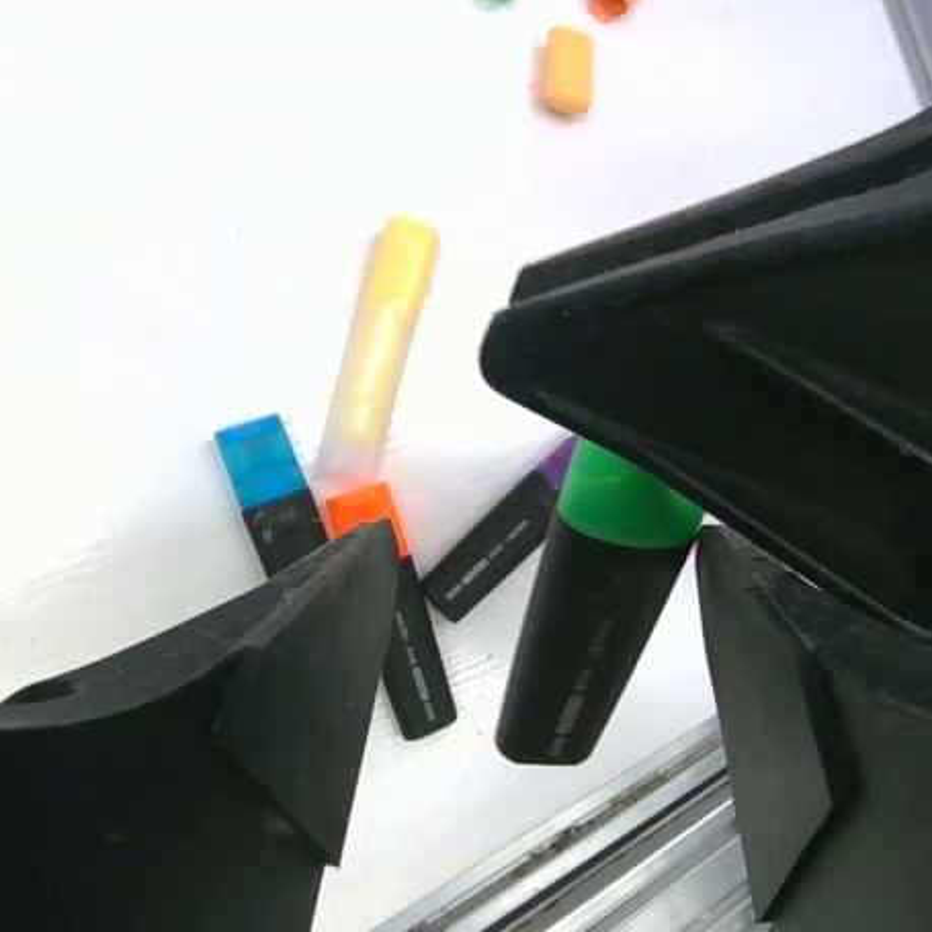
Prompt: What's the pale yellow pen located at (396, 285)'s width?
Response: 2.4 centimeters

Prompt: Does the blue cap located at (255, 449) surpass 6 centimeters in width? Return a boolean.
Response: false

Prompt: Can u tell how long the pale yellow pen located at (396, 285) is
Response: 11.9 centimeters

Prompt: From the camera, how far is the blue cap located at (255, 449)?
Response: 31.0 centimeters

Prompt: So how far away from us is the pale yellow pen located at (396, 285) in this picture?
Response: 34.0 centimeters

